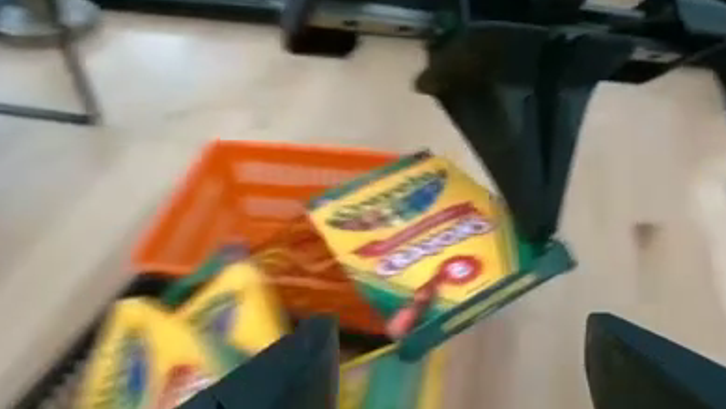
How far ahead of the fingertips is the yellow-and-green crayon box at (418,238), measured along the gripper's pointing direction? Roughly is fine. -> 0.13 metres
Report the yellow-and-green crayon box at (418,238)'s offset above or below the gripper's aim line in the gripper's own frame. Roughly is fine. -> 0.03 metres down
